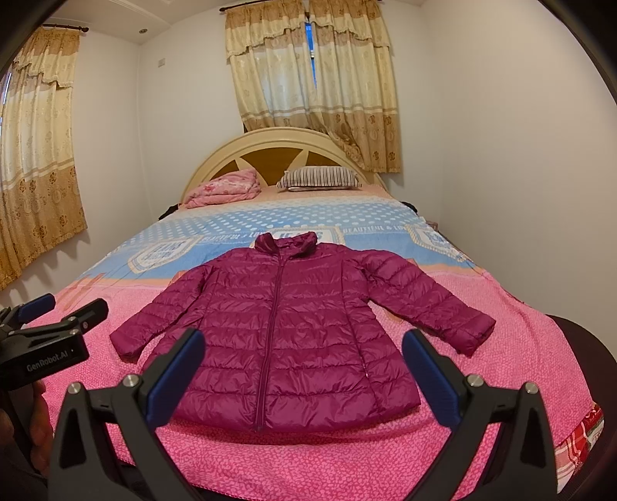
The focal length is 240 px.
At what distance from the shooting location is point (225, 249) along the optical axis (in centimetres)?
76.4

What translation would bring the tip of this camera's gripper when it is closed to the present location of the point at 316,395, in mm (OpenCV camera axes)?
(16, 116, 116)

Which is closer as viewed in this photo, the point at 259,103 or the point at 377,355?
the point at 377,355

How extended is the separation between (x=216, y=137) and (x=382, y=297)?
6.724 feet

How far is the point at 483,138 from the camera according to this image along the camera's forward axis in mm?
1070

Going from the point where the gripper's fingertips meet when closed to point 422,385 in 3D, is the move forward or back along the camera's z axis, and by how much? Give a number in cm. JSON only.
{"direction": "back", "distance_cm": 4.3}

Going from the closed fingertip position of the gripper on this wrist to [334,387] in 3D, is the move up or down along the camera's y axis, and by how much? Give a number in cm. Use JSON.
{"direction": "down", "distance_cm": 10.9}

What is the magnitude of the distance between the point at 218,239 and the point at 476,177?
1.74 meters

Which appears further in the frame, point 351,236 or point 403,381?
point 351,236

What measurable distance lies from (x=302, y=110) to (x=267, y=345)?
1.94m

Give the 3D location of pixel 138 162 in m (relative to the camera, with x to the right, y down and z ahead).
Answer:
(-1.712, -1.067, 1.876)

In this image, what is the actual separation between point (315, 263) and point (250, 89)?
6.244 ft

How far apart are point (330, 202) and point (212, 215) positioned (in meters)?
0.67

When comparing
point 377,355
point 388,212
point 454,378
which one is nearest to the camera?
point 454,378

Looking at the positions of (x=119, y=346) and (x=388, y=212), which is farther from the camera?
(x=388, y=212)

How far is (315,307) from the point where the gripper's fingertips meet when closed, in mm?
290

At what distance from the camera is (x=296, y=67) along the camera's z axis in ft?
4.84

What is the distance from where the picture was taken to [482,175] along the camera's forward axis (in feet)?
3.95

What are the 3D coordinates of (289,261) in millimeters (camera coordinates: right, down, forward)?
(-30, -7, 566)

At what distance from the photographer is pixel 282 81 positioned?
156.6 centimetres

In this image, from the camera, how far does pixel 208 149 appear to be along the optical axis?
1.85 meters

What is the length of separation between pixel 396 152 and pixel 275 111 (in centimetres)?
109.9

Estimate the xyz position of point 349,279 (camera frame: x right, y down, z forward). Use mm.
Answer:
(99, 32, 486)

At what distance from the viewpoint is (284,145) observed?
179.9 centimetres

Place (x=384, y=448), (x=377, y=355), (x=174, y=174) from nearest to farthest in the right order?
(x=384, y=448)
(x=377, y=355)
(x=174, y=174)

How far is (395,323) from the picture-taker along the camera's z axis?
14.57 inches

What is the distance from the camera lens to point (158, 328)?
0.36m
